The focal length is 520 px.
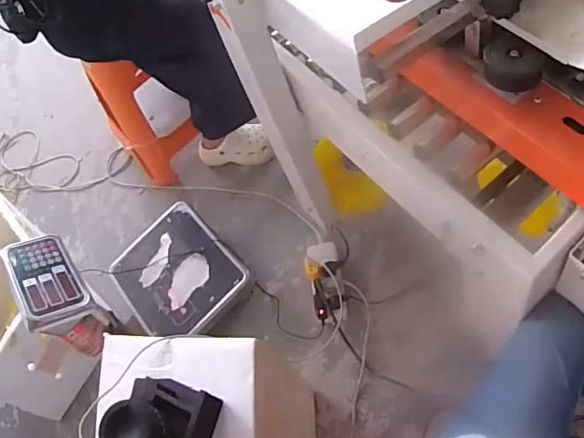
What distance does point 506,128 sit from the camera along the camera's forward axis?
0.604 meters

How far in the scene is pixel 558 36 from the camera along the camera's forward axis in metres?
0.553

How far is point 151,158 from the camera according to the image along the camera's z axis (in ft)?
4.651

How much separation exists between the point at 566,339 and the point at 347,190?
0.647 meters

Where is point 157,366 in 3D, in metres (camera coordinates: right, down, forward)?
(-0.237, 0.245, 0.839)

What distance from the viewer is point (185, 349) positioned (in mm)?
854

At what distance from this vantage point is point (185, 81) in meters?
1.223

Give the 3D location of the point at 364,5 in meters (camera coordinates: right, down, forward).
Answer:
(0.075, -0.247, 0.568)

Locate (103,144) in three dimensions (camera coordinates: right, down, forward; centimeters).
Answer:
(-64.7, -22.7, 166.8)

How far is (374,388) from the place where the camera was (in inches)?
42.66

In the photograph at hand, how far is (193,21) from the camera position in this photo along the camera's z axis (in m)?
1.080

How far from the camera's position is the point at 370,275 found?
1234 mm

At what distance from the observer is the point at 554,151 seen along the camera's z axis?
0.562 m
